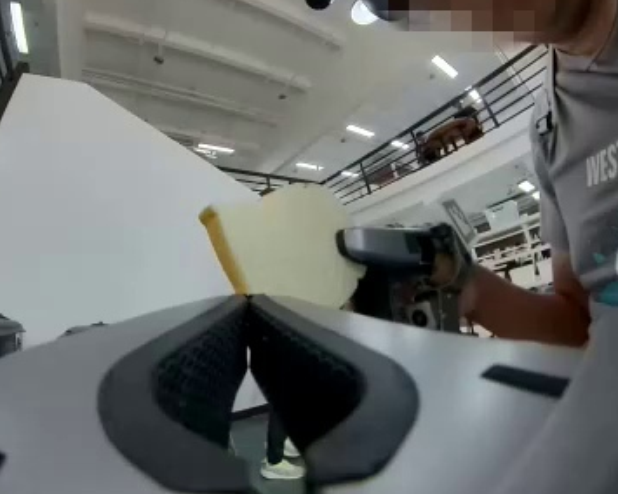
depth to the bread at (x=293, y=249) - 21 cm
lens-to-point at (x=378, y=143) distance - 811 cm
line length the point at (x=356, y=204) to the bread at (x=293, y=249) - 517 cm
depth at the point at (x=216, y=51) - 410 cm
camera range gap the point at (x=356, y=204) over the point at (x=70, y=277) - 350 cm
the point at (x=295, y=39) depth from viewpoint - 436 cm
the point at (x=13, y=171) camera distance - 138 cm
